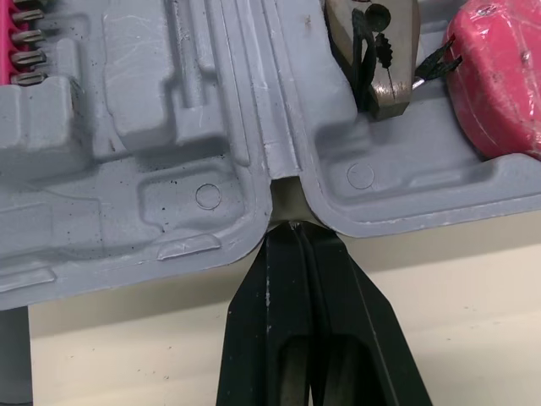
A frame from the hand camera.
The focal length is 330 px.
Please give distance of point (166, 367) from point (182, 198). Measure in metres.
0.049 metres
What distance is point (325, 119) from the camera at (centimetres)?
9.2 centimetres
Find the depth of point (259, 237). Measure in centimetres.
8.1 centimetres
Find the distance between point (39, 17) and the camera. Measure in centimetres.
10.5 centimetres
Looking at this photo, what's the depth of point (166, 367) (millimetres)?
94 millimetres
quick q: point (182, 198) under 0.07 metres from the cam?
no
